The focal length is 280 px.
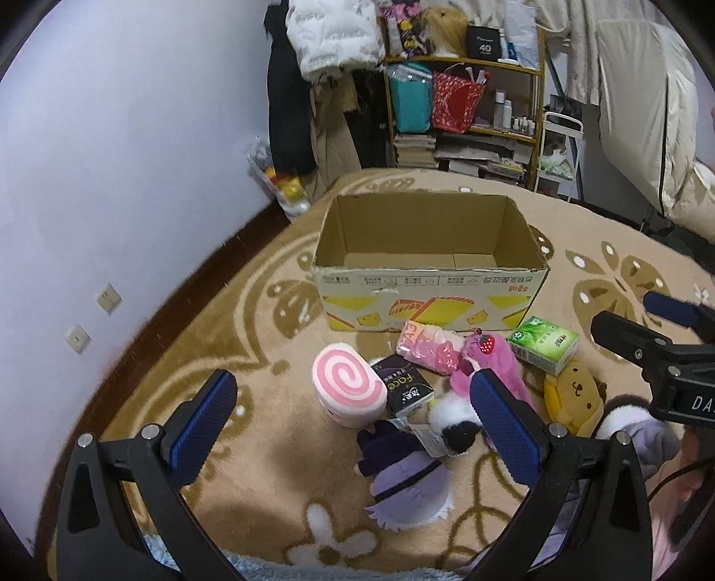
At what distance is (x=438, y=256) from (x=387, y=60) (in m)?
1.04

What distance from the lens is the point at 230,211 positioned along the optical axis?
1166 mm

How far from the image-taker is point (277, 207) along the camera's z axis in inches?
55.27

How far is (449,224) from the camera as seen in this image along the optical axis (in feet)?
1.20

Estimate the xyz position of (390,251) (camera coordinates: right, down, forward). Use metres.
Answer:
(0.056, -0.062, 0.420)

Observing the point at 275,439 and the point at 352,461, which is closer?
the point at 352,461

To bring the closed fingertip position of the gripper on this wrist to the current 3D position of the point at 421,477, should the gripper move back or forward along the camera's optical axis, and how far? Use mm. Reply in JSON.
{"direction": "forward", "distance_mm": 50}

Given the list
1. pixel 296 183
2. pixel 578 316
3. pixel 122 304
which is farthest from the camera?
pixel 296 183

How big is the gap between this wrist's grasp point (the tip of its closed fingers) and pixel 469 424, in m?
0.16

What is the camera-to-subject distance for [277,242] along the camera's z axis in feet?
1.69

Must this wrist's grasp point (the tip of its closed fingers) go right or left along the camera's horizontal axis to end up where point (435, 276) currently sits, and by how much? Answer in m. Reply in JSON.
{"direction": "right", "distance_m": 0.077}

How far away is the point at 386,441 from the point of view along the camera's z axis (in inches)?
8.50

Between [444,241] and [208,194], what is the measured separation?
3.447 feet

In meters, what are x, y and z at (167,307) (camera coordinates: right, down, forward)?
(-0.783, 0.067, 0.967)

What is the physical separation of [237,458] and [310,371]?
0.439ft

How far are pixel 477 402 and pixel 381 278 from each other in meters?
0.18

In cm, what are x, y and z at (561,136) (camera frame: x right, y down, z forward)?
(103.2, -77.5, 91.1)

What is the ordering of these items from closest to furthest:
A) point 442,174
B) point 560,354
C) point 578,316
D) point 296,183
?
1. point 560,354
2. point 578,316
3. point 442,174
4. point 296,183

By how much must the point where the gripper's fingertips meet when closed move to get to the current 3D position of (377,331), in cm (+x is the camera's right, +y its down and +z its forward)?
(3.0, 1.5, 20.7)

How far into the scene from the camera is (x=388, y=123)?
112.8 cm

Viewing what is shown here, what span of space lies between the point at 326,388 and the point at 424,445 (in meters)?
0.10

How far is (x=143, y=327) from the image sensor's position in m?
0.89

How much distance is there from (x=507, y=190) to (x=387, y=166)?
824mm

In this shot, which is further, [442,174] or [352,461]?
[442,174]

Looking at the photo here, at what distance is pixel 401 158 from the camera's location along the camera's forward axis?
46.51 inches

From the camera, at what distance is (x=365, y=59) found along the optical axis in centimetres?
68.9

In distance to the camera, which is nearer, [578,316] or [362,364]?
[362,364]
